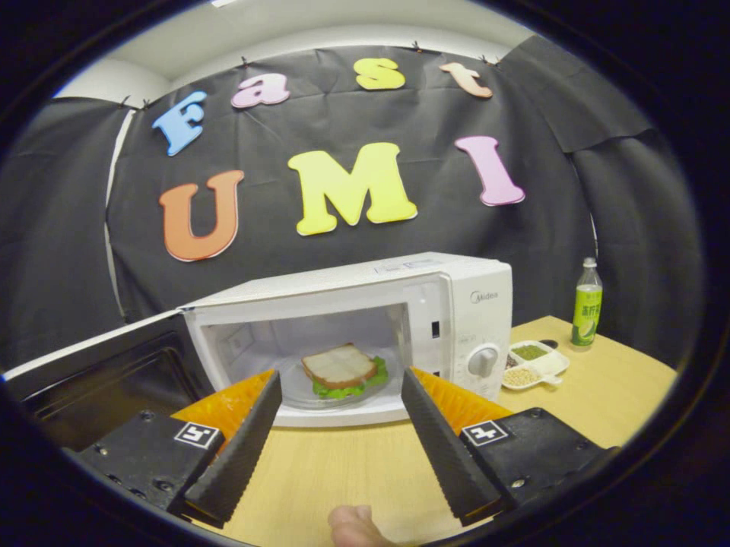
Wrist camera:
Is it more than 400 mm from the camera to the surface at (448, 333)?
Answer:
no
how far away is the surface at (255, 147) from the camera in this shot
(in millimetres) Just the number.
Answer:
628
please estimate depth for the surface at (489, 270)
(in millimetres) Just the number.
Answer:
247
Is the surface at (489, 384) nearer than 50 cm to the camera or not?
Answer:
yes
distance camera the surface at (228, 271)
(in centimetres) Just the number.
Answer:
62.6
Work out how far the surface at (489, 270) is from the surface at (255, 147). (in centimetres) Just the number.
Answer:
77.1
